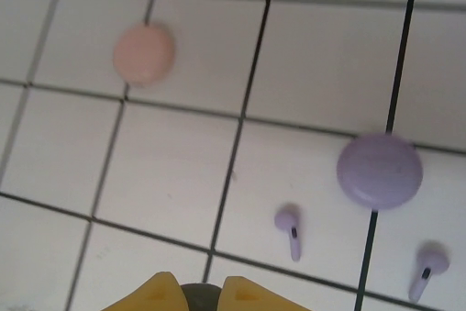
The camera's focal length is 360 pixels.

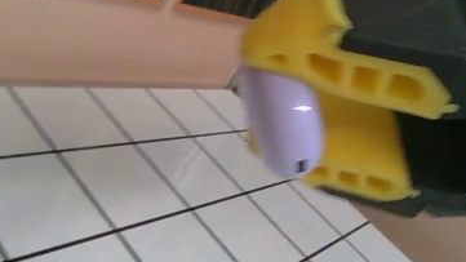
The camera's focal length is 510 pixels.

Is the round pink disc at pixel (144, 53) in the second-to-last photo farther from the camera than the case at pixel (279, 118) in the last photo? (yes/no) yes
